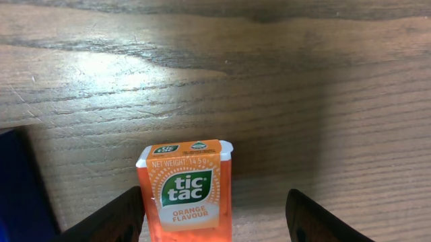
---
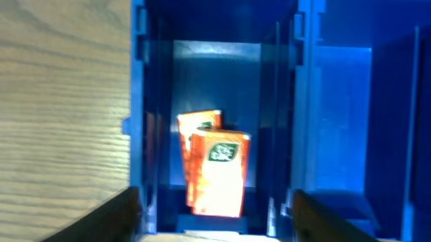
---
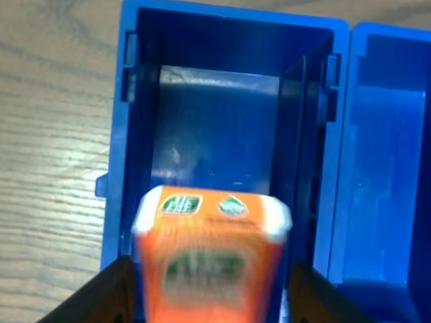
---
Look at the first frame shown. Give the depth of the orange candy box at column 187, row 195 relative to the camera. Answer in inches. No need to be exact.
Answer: 3
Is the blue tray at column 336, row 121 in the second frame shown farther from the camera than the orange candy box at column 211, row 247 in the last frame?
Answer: Yes
